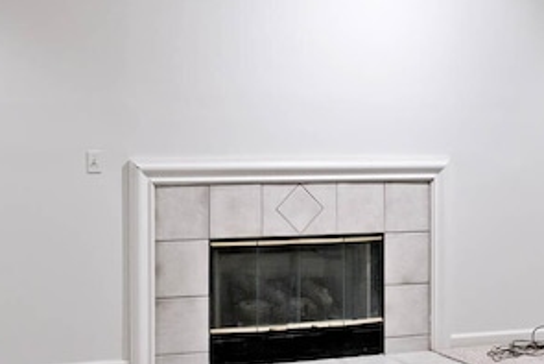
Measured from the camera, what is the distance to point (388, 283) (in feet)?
18.2

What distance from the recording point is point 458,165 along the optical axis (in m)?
5.68

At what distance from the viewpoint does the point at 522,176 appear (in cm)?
583

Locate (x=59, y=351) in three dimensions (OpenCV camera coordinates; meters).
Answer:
(-1.03, 0.82, 4.98)

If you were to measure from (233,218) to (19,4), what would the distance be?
149 centimetres

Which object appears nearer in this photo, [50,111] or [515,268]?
[50,111]

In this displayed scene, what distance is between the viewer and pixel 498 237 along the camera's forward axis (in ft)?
19.0

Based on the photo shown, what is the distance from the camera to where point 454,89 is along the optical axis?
18.5ft

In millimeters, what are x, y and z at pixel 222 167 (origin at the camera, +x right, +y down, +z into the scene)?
(-251, -76, 5139)

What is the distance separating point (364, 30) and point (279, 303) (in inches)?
60.3

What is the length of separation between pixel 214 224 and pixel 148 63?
0.88 m

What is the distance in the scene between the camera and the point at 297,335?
17.6 ft

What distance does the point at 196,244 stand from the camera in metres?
5.16

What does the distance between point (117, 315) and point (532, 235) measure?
2439 mm

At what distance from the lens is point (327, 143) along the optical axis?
17.7ft

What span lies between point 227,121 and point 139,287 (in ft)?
3.12

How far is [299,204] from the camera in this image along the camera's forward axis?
17.5 ft

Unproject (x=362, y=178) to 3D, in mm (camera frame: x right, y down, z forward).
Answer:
(487, -21, 5443)

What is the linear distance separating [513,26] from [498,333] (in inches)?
69.1
